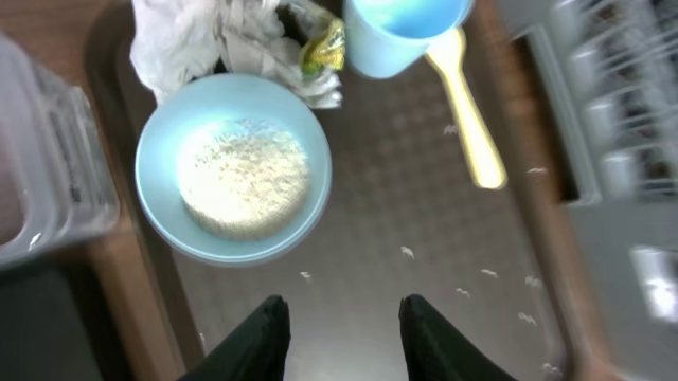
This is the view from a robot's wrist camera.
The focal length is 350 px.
If you cut the photo in half but wanted to keep the bowl @ (225,96), which half would you throw away, left or right?
right
Shifting the rice which way, right or left in the camera view, would widen the horizontal gap between it and the cup?
left
Wedging a spacer between the rice and the cup, should it be placed just right or left of the cup in the image?
left
In the picture, is moving to the bowl @ (225,96) from the centre a move away from or towards the left edge?
towards
Starting a slow upward pan at the bottom of the picture, which would a viewer see before the other: the rice or the cup?
the rice
